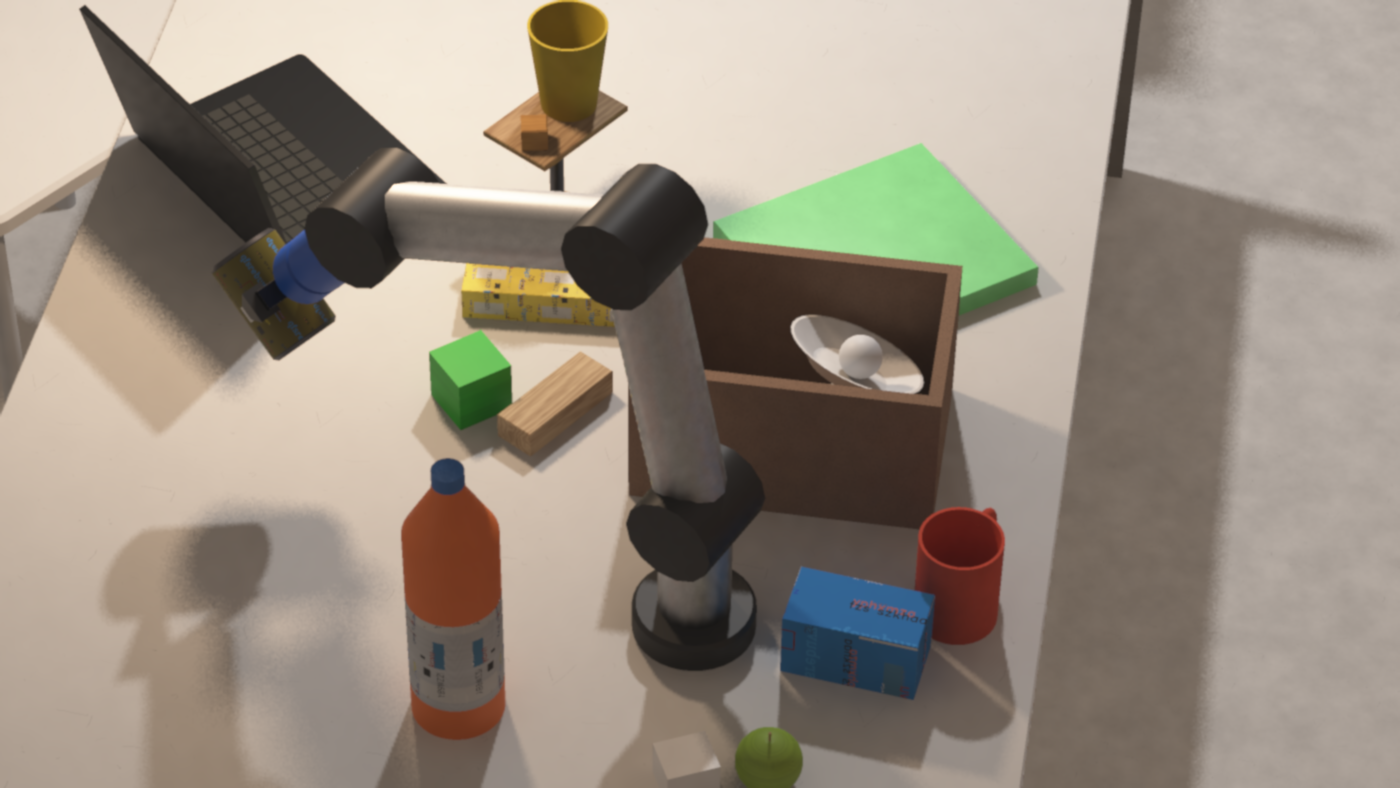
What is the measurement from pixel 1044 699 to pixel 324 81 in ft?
3.59

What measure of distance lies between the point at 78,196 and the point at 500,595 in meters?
1.76

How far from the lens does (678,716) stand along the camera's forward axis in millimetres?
3573

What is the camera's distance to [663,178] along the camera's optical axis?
3.34 m

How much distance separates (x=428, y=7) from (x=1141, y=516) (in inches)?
42.39

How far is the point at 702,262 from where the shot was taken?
3.80 meters

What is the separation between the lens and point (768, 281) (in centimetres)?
380.5

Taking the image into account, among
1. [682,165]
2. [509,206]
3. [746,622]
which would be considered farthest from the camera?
[682,165]

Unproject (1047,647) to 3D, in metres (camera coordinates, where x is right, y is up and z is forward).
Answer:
(0.407, -0.297, 4.500)

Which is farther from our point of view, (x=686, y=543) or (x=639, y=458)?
(x=639, y=458)

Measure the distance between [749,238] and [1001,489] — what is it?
41.8cm

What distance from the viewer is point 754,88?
422.4cm

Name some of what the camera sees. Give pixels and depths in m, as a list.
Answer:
- block (555, 403): 3.823 m

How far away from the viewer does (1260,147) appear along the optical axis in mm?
5147

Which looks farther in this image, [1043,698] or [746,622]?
[1043,698]

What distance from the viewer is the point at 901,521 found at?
3.75 meters

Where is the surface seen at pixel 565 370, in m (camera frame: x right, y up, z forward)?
(-0.135, 0.024, 3.857)

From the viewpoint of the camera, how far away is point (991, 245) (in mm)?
4007
